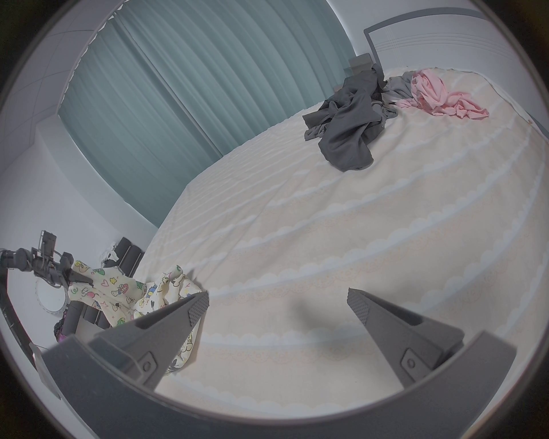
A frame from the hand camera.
Relative to the camera, the point at x=219, y=338 sits at a depth of 16.6 cm.
The real-world distance between the point at x=373, y=195 and the point at x=266, y=213 is approximately 19.1 cm.
The distance from the camera to the point at x=271, y=111 comes out to 119.7 cm.
